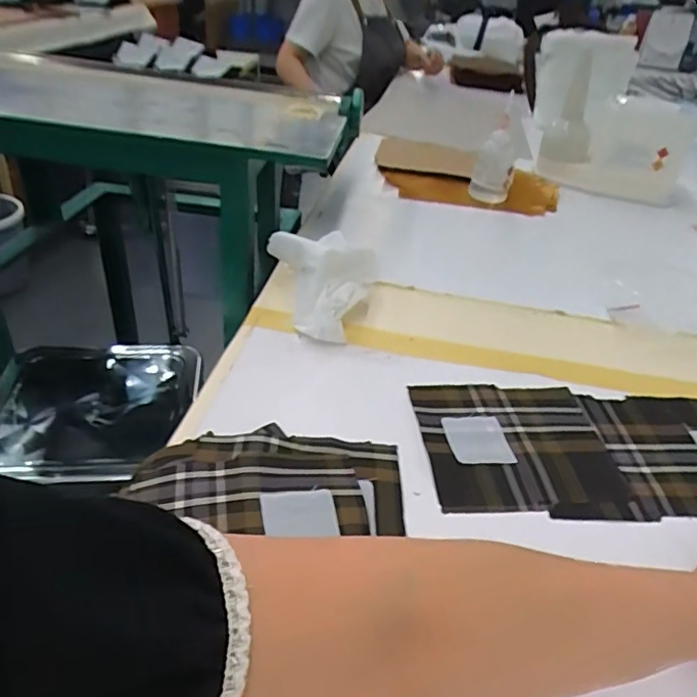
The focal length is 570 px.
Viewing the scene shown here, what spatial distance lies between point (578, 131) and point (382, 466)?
96.6cm

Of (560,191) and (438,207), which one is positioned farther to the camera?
(560,191)

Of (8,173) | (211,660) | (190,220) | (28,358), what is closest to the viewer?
(211,660)

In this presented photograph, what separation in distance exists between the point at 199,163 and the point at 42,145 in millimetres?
207

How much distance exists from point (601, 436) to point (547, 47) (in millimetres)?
1354

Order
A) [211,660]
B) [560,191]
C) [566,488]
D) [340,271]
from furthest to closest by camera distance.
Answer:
[560,191]
[340,271]
[566,488]
[211,660]

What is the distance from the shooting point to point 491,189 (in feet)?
3.253

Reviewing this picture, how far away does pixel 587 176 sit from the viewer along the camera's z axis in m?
1.122

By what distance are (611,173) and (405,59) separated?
1087 mm

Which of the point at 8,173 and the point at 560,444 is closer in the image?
the point at 560,444

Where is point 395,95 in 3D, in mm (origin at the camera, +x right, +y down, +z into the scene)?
(144, -785, 1783)

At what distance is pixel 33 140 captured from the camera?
0.739 meters

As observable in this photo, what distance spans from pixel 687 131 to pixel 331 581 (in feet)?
3.610

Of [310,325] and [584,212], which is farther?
[584,212]

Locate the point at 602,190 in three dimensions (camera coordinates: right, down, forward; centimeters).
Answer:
(49.3, -30.7, 111.6)

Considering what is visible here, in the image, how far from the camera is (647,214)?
104.2 centimetres

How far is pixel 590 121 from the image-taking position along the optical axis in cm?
113.4

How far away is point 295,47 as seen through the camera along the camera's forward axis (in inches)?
66.07

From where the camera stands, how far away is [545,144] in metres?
1.156

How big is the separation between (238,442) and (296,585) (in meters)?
0.246

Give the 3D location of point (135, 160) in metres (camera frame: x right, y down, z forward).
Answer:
(-0.280, -0.247, 0.755)

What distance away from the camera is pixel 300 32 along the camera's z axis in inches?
64.44

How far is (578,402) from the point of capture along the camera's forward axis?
569 millimetres
